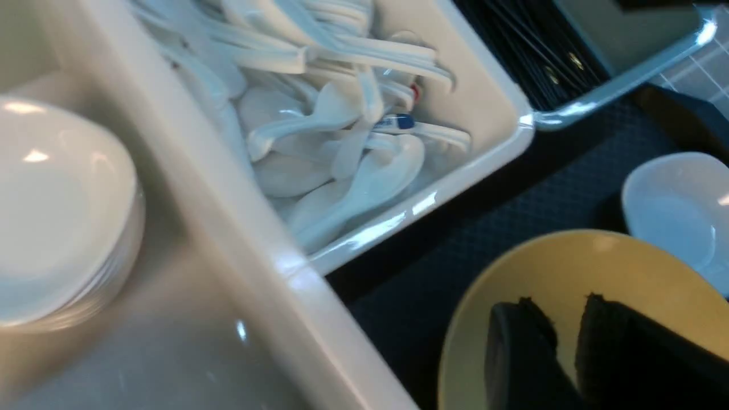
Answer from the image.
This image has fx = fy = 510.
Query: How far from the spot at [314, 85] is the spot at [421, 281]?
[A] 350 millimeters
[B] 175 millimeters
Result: B
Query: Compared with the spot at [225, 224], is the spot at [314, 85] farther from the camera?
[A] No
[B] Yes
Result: B
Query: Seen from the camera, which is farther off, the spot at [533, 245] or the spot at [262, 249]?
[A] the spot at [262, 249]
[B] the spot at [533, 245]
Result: B
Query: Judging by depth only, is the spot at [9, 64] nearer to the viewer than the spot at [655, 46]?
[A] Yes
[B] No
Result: A
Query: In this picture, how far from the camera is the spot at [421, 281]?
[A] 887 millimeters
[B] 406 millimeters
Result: B
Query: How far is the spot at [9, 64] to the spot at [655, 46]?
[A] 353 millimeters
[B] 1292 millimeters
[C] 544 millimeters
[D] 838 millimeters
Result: C
